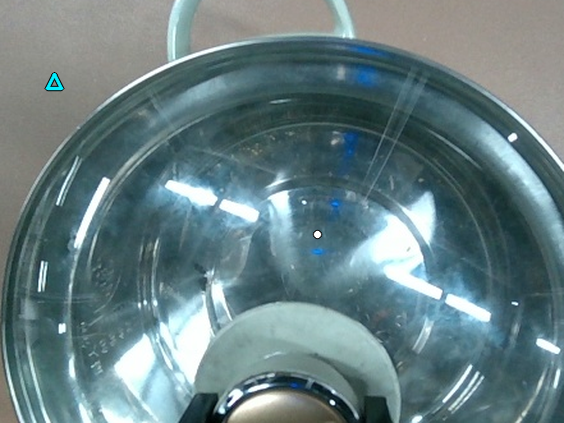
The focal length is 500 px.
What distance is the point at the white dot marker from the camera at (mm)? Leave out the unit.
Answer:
262
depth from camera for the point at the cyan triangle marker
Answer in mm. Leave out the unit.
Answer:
329
